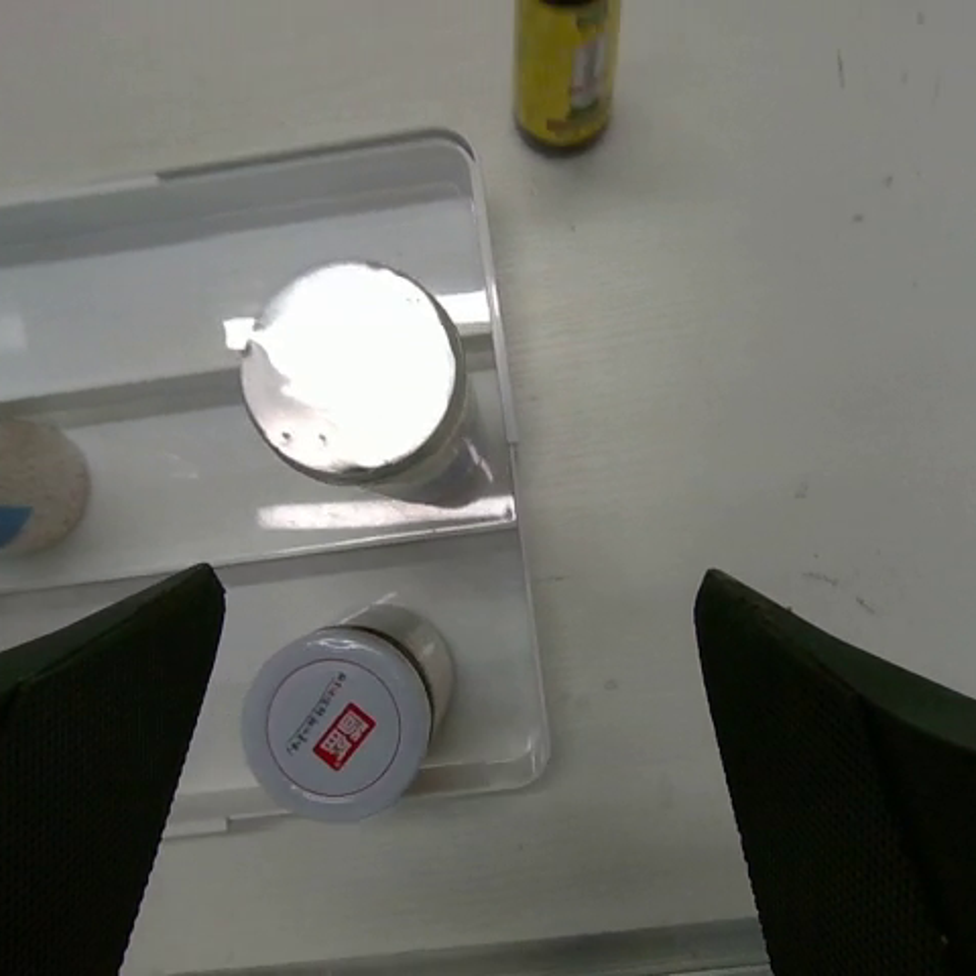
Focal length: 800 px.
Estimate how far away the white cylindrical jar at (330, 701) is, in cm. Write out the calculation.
Real size ≈ 6.0 cm
Edges: (260, 669), (428, 746)
Size in the image = √((428 - 260)² + (746 - 669)²) = 185 px
Distance from the camera = focal length × real size / size in the image = 800 × 6.0 / 185 = 25.9 cm
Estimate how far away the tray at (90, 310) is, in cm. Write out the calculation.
Real size ≈ 27.8 cm
Edges: (150, 175), (242, 819)
Size in the image = √((242 - 150)² + (819 - 175)²) = 651 px
Distance from the camera = focal length × real size / size in the image = 800 × 27.8 / 651 = 34.2 cm
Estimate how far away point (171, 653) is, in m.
0.13
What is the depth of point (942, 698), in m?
0.09
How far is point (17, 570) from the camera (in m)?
0.36
